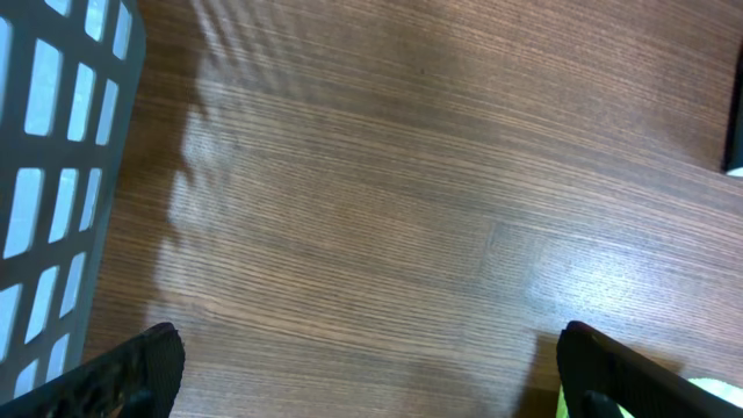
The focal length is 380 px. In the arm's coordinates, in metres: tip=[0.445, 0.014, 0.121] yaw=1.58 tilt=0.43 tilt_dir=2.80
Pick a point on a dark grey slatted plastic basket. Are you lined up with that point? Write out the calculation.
Dark grey slatted plastic basket: at (71, 40)
Going straight down, the gripper lands at: (335, 254)
Gap right in the image ≈ -0.098 m
Gap up in the image ≈ 0.090 m
Image right, in the arm's axes = (cos(yaw), sin(yaw)) = (cos(1.58), sin(1.58)) = (-0.009, 1.000)
Image up, in the arm's axes = (-sin(yaw), cos(yaw)) = (-1.000, -0.009)
Move = gap right × image right + gap up × image up = -0.098 × (-0.009, 1.000) + 0.090 × (-1.000, -0.009) = (-0.089, -0.099) m
Goal = tip + move = (0.445, 0.014) + (-0.089, -0.099) = (0.356, -0.085) m
Distance to move = √((-0.089)² + (-0.099)²) = 0.133 m
Lined up (within 0.02 m)? 0.133 ≥ 0.02, so no
